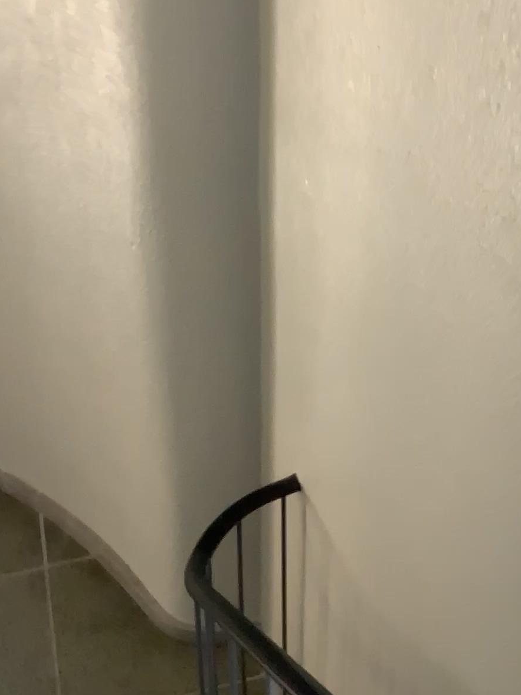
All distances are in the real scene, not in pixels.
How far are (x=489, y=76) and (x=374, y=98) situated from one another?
426 millimetres

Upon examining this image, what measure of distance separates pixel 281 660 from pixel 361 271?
0.71m

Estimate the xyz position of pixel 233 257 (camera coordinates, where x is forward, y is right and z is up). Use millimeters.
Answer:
(2550, -74, 243)

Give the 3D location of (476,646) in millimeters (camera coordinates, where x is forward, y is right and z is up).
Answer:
(1558, 345, -475)

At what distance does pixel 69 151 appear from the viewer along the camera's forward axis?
272 centimetres

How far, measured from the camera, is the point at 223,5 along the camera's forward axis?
7.18ft

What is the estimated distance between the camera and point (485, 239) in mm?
1306

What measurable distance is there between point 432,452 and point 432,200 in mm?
434

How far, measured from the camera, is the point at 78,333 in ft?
10.1

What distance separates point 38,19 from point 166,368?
1.05m

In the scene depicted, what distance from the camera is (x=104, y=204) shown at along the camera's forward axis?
8.77ft

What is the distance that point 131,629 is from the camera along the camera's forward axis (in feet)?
10.7

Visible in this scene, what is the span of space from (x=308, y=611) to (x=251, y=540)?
0.30 m

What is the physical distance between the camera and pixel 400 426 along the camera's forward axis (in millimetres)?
1731

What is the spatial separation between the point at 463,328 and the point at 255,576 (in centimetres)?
164

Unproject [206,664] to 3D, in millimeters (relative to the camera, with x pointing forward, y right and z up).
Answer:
(2025, -110, -648)

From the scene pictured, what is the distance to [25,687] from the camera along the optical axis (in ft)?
10.1

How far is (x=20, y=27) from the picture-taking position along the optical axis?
8.77ft
